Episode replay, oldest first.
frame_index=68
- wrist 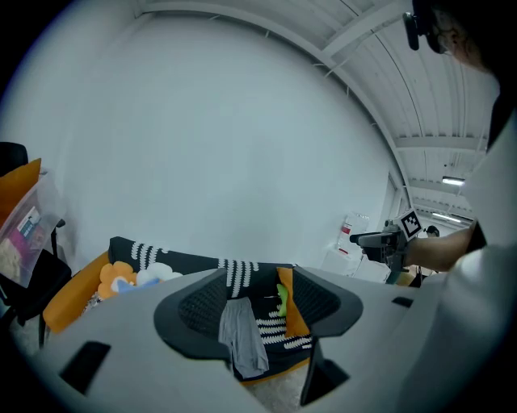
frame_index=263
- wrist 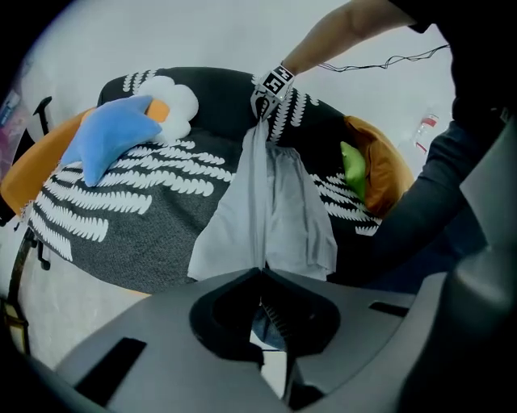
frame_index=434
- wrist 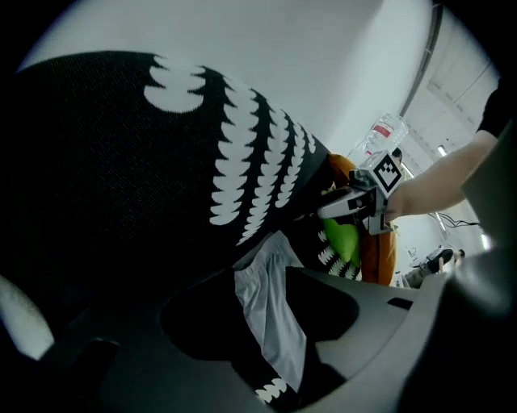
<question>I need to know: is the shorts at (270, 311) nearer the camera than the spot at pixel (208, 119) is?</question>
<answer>No</answer>
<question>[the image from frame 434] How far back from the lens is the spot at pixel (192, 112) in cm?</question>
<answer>8</answer>
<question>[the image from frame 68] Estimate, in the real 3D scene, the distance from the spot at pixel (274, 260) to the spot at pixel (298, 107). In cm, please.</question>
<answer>137</answer>
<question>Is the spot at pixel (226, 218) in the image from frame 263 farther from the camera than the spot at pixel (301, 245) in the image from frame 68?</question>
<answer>No</answer>
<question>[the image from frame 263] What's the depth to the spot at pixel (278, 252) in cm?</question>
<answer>21</answer>
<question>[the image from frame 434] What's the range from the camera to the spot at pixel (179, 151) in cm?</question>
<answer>9</answer>
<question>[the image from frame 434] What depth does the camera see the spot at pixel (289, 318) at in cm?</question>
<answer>20</answer>
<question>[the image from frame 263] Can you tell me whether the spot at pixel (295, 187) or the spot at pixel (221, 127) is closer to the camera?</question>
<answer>spot at pixel (295, 187)</answer>
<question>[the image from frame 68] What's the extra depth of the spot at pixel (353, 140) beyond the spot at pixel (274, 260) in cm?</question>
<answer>17</answer>
